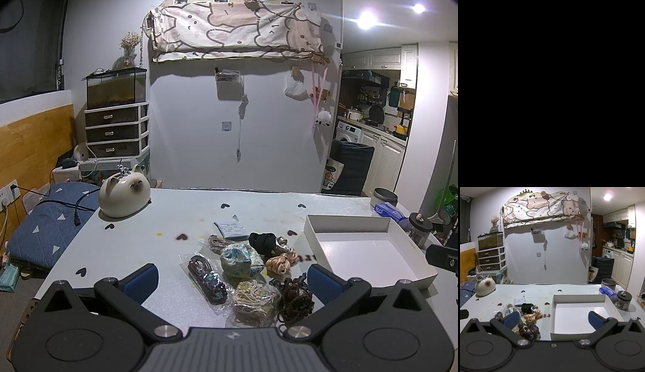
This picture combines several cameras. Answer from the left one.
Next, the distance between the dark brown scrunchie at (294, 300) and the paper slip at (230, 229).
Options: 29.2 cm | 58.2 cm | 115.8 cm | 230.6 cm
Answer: 29.2 cm
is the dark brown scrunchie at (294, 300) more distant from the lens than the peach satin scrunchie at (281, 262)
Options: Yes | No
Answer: No
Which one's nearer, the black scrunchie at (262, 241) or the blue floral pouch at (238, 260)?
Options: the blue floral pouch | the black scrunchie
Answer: the blue floral pouch
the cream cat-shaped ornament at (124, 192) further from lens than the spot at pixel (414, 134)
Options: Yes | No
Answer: No
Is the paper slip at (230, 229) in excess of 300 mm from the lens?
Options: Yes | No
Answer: Yes
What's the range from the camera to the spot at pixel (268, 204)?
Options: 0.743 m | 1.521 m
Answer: 0.743 m
